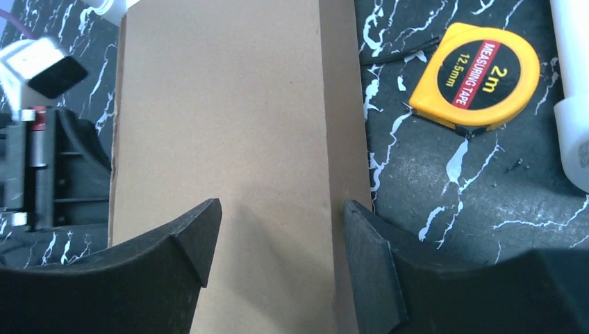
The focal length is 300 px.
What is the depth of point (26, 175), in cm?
22.8
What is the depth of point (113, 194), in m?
0.24
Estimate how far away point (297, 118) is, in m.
0.16
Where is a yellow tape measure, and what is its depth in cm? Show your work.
Location: (475, 75)
Edges: (432, 56), (525, 105)
Size in pixels = sqrt((525 - 432)**2 + (105 - 56)**2) = 105 px
True size ~ 5.6 cm
Distance from the camera = focal length * true size / size in pixels = 300 * 5.6 / 105 = 16.0 cm
